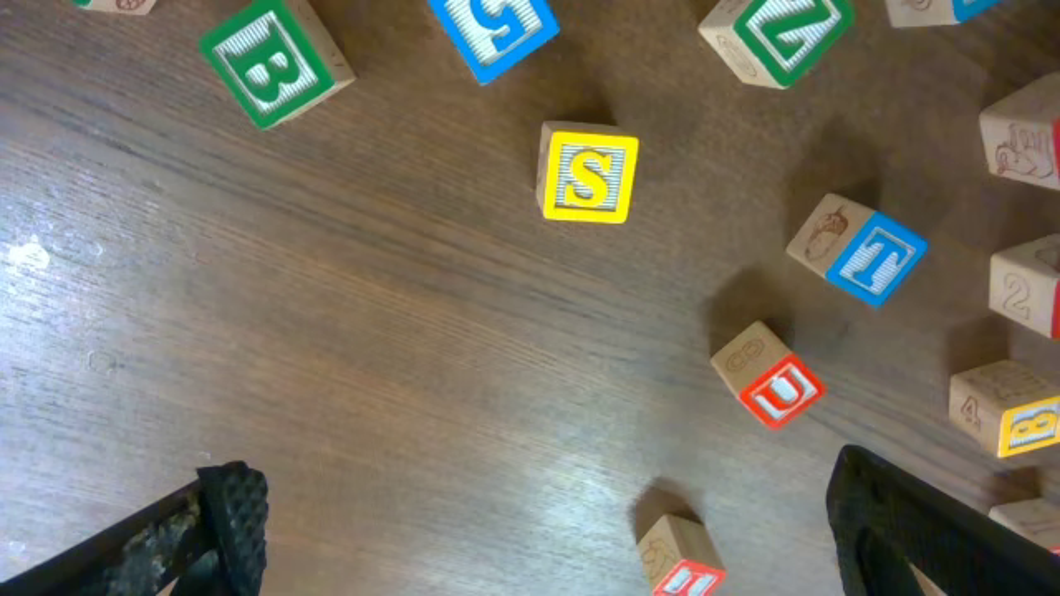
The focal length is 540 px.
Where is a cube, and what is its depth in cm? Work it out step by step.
Pixel: (587, 158)
Opposite edges: (582, 220), (591, 124)
Apparent span = √((591 - 582)² + (220 - 124)²) = 96 px
Actual span ≈ 3.2 cm
Distance from the camera = focal length · actual span / apparent span = 540 · 3.2 / 96 = 18.0 cm
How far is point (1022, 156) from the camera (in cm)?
20.7
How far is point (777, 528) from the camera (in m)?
0.31
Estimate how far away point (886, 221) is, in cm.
19.9
